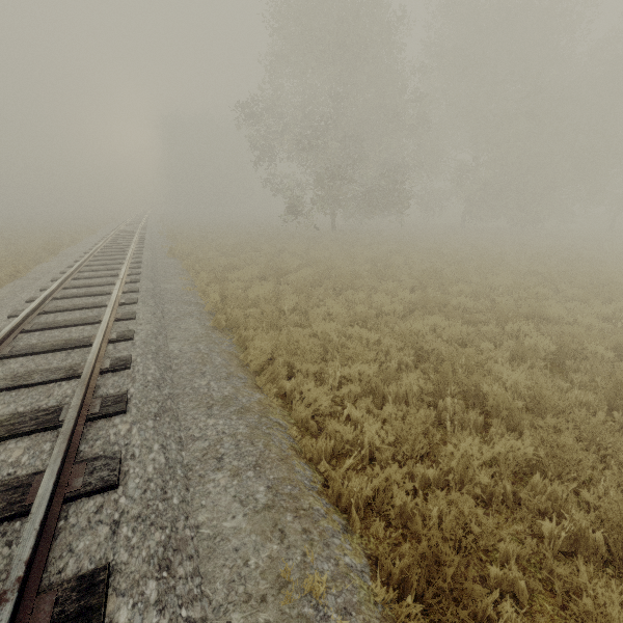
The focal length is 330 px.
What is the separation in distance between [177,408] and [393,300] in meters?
6.86

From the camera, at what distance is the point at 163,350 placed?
600 centimetres

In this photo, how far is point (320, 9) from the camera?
67.8 ft

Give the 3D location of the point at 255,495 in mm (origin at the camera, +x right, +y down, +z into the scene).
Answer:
(-518, 1729, 3123)

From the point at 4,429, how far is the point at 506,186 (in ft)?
106

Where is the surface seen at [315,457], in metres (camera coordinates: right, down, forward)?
(0.05, 1.76, 4.00)

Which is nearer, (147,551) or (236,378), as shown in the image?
(147,551)

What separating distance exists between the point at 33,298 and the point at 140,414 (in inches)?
271

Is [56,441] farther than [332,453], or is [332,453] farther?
[332,453]

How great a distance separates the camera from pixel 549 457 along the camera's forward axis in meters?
3.80

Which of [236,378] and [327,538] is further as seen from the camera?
[236,378]

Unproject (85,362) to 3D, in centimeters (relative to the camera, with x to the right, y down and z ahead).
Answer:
(-348, 80, 519)

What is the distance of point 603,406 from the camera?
470 cm

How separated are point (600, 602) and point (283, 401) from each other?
4061mm

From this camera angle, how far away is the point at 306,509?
3053 mm

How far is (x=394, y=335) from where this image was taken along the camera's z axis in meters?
6.82

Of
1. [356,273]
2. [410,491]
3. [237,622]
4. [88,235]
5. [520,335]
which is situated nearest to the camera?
[237,622]

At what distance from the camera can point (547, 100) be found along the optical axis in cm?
2350

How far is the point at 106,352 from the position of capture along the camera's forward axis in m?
5.69

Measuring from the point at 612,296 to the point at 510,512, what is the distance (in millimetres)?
9433

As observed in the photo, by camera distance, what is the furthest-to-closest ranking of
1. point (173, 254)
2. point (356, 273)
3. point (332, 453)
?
point (173, 254) > point (356, 273) > point (332, 453)

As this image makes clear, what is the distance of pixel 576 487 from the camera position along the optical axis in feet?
12.1
